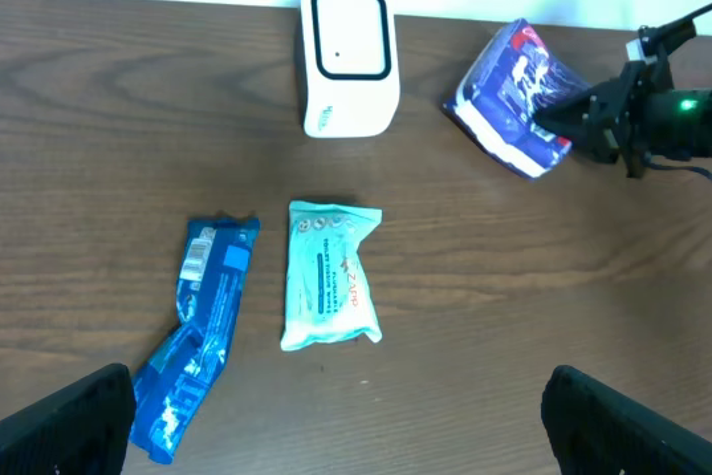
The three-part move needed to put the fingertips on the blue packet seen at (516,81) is 186 mm to the right, 21 mm up and 400 mm forward.
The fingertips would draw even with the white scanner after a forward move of 336 mm.
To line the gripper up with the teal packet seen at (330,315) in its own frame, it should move 4 mm to the left and 134 mm down.
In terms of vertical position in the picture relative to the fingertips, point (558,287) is further up.
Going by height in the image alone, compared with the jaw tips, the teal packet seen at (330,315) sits higher.
